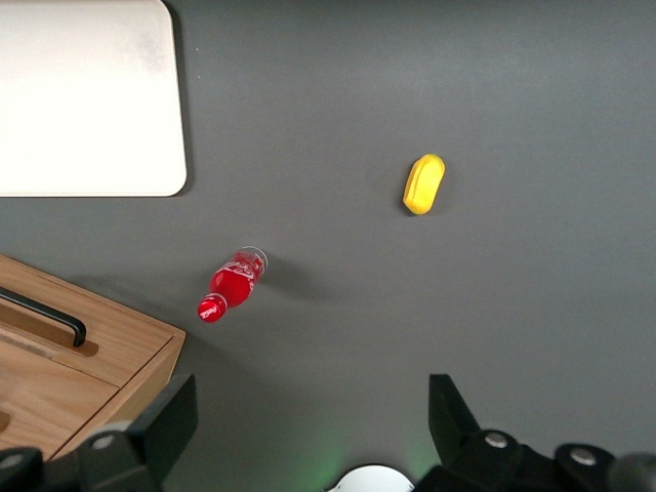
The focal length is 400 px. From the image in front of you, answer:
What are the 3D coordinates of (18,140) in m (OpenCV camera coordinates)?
(-0.461, -0.155, 0.574)

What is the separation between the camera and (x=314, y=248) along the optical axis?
60.0 cm

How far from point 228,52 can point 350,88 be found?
17.3 cm

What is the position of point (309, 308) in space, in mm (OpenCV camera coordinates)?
(-38, 97, 625)

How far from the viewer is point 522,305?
612mm

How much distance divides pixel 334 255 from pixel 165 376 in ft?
1.08

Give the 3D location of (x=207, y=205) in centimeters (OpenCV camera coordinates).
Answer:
(-18.7, -6.1, 58.9)

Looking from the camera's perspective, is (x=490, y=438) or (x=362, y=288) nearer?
(x=490, y=438)

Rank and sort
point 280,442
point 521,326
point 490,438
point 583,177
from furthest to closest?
point 280,442, point 521,326, point 583,177, point 490,438

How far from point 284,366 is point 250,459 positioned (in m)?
0.20

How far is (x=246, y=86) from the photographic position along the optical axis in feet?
1.78

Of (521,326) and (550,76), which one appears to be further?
(521,326)

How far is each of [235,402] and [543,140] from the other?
0.63 m

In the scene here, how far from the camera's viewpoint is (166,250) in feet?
2.00

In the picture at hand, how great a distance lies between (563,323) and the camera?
0.62 metres

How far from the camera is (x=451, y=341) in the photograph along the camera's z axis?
2.070ft

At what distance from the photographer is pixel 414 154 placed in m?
0.56

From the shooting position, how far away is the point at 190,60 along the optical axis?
0.54 metres

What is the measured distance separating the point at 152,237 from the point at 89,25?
0.30 m

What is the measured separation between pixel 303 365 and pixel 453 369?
245 millimetres

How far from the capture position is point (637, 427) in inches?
26.00

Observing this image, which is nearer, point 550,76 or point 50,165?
point 550,76

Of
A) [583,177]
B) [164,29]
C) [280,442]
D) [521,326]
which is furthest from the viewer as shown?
[280,442]
